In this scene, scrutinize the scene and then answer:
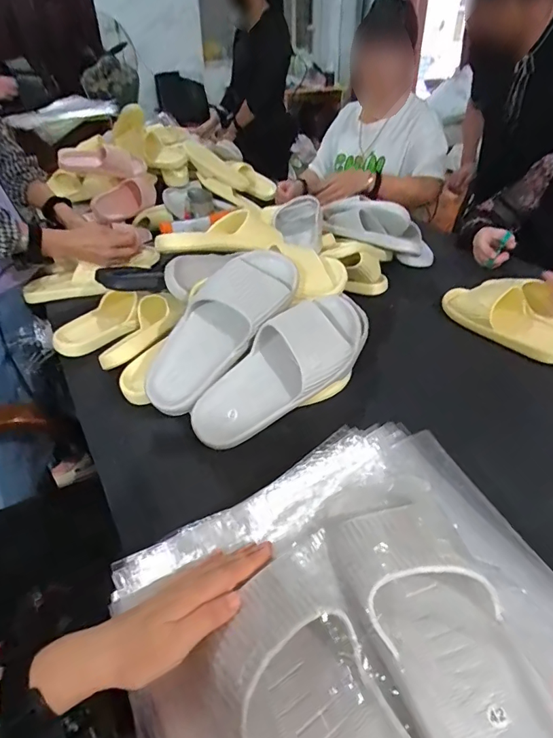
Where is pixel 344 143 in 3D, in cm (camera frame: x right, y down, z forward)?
(25.3, -83.8, 167.5)

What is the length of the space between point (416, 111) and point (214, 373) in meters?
1.299

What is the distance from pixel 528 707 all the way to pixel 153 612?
0.274 metres

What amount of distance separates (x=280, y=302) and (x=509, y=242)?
0.577 meters

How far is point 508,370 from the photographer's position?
2.291 ft

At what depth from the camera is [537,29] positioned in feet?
4.158

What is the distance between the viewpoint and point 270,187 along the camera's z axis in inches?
68.15

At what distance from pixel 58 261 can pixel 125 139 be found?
866 millimetres

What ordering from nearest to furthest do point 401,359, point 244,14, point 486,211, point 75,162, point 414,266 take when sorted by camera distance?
point 401,359
point 414,266
point 486,211
point 75,162
point 244,14

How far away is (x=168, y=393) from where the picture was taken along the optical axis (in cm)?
60.4

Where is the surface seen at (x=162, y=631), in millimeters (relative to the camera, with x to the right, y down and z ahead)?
(-84, 194, 333)

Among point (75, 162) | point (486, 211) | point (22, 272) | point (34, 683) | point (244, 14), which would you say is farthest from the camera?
point (244, 14)

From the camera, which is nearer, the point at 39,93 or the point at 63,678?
the point at 63,678

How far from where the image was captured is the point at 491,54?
1.358 metres

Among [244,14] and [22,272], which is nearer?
[22,272]

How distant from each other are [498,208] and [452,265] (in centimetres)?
25.8

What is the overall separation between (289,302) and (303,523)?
12.11 inches

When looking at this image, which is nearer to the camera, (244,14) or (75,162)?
(75,162)

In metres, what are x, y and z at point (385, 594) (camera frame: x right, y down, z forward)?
(0.090, 0.186, 0.372)

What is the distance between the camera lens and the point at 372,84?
1.631 m

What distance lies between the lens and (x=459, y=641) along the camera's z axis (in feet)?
1.143

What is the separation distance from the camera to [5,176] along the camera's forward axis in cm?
99.4

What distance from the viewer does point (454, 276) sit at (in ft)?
3.263
